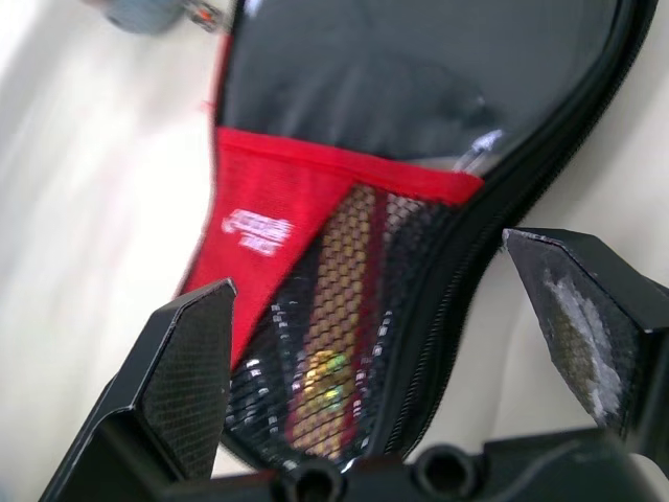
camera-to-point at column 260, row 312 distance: 14.5cm.
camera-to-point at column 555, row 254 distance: 7.8cm.
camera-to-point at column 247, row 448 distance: 13.6cm.
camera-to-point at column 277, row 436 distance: 13.3cm.
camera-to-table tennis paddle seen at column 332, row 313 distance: 13.6cm.
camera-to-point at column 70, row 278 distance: 23.5cm.
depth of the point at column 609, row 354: 6.5cm.
